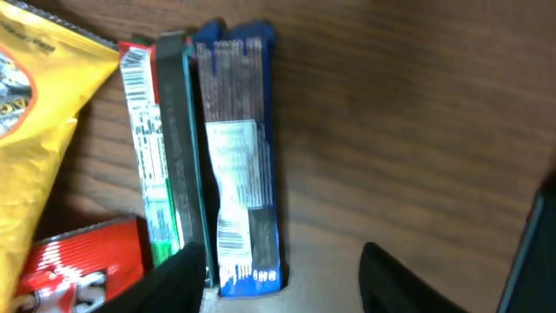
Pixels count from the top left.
planar fingertip move to the shiny red packet at pixel 89,262	95 millimeters left, 37 millimeters down
the yellow packet at pixel 58,61 vertical alignment error from the gripper's centerline, hand camera	56 millimeters up
the yellow packet at pixel 58,61 left/right of gripper	Left
tool tip to the shiny red packet at pixel 89,262 along axis	32 millimeters
the yellow packet at pixel 58,61 axial distance ahead of gripper	59 millimeters
